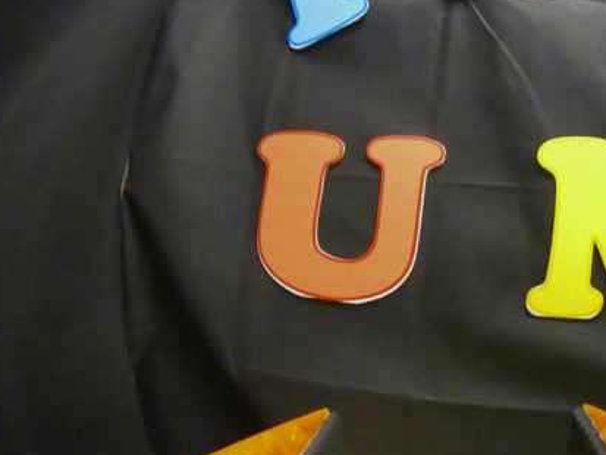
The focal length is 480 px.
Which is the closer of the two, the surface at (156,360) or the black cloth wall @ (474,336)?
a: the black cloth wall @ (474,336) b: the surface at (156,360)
a
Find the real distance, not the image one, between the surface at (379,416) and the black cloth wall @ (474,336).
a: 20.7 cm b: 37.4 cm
a
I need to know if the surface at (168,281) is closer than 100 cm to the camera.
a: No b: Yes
b
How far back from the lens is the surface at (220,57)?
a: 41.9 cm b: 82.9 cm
b
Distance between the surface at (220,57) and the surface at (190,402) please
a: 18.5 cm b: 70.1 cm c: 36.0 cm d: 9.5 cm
b
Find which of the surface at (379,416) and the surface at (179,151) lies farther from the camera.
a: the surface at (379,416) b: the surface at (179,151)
b
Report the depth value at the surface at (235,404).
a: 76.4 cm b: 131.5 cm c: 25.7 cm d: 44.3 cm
a
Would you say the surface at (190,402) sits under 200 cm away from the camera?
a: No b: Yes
b
